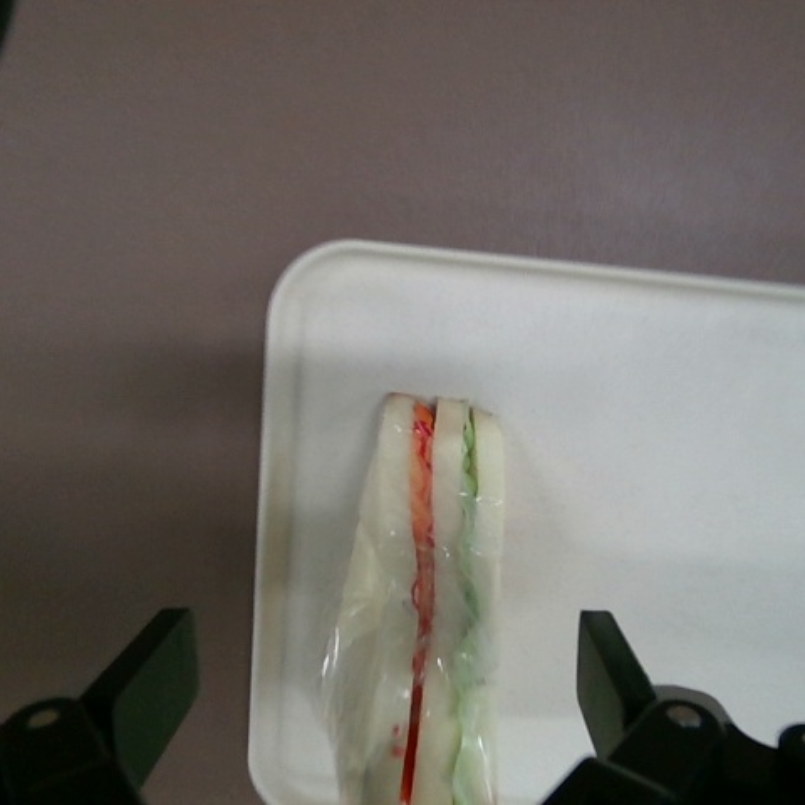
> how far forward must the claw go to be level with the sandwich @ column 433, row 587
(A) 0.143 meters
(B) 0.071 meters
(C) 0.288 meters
B
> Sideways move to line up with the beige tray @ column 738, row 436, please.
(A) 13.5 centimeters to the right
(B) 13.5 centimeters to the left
A
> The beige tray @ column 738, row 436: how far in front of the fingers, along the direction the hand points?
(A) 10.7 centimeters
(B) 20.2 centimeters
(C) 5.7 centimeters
A
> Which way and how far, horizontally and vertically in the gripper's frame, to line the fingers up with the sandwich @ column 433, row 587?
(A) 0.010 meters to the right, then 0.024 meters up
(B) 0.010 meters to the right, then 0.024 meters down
B
